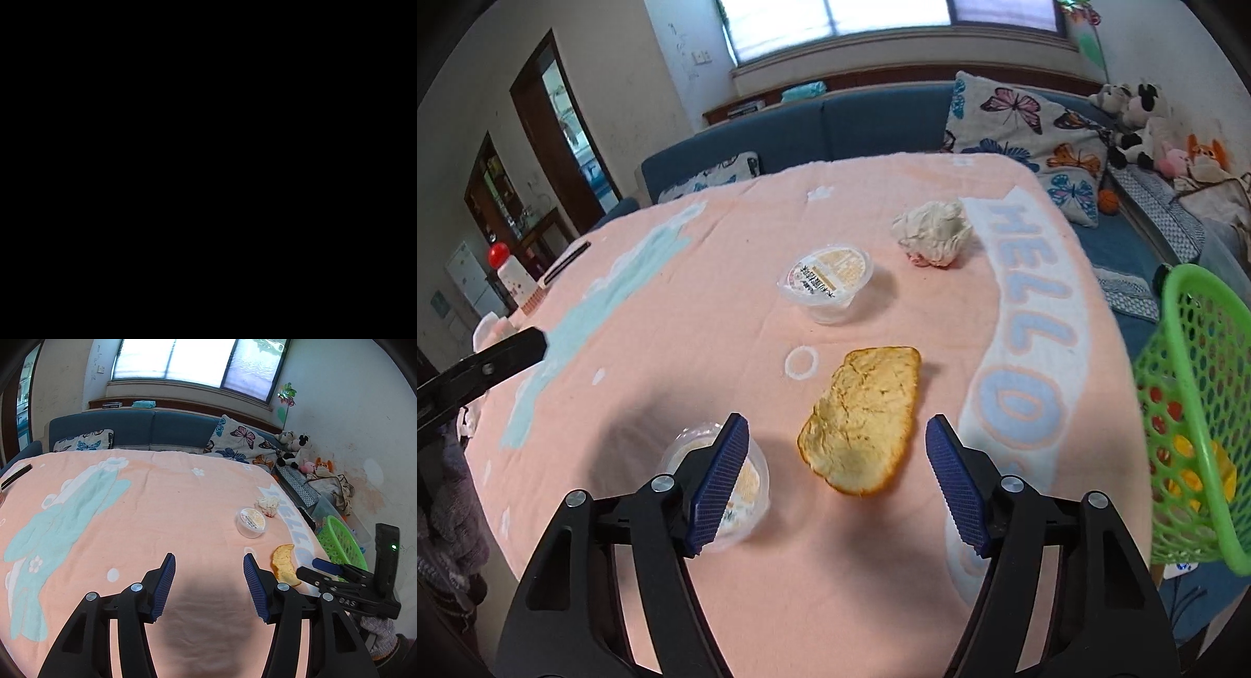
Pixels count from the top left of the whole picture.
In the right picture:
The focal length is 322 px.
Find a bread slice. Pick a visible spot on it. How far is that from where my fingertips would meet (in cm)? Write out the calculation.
Where the fingertips would meet: at (840, 424), depth ≈ 12.9 cm
Bread slice: at (862, 419), depth ≈ 16.9 cm
Forward = object depth − fingertip depth = 16.9 − 12.9 = 4.0 cm
Right of the fingertips ≈ 1.3 cm
Down from the fingertips ≈ 0.8 cm
Distance = √(forward² + right² + down²) = √(4.0² + 1.3² + 0.8²) = 4.3 cm
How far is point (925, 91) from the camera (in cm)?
85.1
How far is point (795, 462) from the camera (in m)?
0.172
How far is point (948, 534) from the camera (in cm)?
12.8
